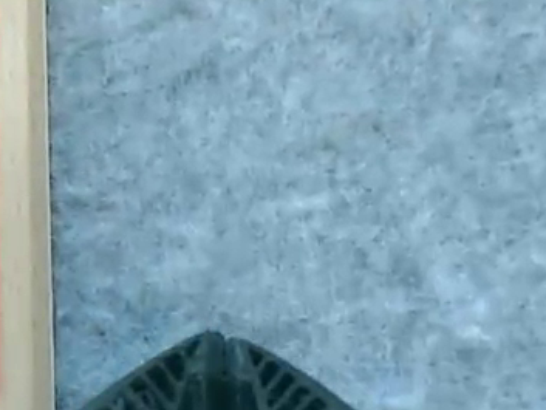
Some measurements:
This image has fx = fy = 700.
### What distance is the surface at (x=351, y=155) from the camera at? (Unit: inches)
Around 6.1 inches

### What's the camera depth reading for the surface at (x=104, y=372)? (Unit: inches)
Around 6.1 inches

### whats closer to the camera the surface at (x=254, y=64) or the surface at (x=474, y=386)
The surface at (x=474, y=386)

